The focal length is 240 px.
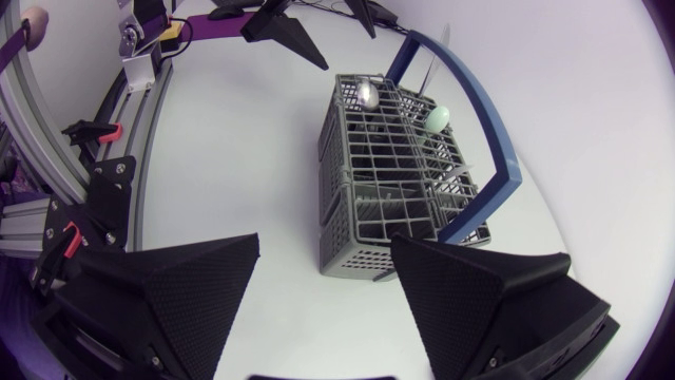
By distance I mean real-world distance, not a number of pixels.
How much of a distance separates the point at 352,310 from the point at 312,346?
0.202ft

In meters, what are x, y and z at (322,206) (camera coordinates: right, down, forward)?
(-0.007, 0.035, 0.290)

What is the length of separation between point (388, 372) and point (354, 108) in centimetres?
30.9

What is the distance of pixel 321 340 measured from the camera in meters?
0.213

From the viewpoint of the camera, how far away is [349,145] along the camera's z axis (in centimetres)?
21.4

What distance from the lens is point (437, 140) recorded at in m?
0.251

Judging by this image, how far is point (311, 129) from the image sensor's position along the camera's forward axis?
15.21 inches

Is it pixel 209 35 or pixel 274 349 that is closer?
pixel 274 349

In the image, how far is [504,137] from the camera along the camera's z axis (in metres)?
0.120

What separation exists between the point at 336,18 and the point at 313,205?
0.826m

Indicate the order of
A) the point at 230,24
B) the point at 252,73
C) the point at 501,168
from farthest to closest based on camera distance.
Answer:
1. the point at 230,24
2. the point at 252,73
3. the point at 501,168

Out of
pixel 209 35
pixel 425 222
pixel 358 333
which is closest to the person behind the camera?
pixel 425 222

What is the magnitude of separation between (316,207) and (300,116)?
17.2cm

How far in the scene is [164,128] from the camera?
1.035ft

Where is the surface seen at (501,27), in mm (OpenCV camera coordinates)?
(563, -487, 507)

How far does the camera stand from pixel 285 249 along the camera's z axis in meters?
0.264

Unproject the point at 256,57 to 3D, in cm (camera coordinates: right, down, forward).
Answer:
(-16.3, -27.6, 48.4)

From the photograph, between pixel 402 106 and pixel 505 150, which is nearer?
pixel 505 150

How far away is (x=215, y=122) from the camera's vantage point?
0.346 metres

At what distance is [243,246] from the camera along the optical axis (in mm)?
87

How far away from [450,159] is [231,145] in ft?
0.960

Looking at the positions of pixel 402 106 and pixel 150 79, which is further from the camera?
pixel 150 79

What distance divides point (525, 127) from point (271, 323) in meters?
0.791
